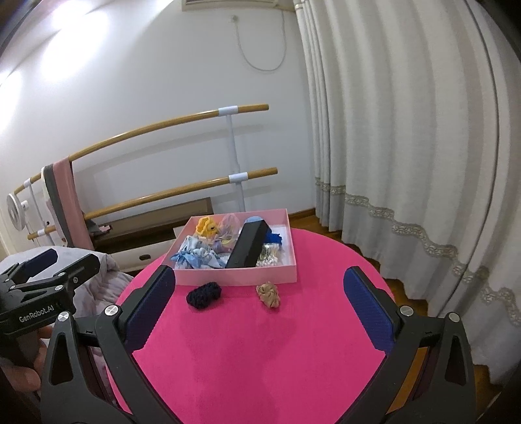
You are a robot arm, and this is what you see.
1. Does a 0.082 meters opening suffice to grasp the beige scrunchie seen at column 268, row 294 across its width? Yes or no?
Yes
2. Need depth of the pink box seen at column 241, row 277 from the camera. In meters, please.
0.373 meters
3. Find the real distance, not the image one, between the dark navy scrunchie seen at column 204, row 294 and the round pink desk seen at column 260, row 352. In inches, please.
6.0 inches
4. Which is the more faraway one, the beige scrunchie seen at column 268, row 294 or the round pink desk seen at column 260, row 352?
The beige scrunchie
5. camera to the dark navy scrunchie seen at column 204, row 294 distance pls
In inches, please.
13.5 inches
